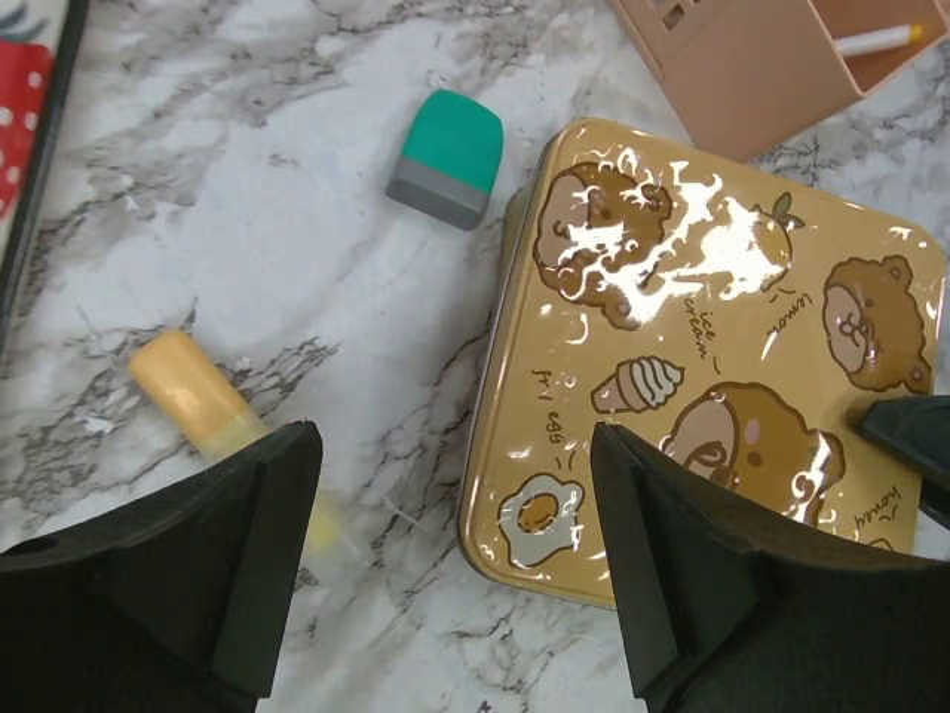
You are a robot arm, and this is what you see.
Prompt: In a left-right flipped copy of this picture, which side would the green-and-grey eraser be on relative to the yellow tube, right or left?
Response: left

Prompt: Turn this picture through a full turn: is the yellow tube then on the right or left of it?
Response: left

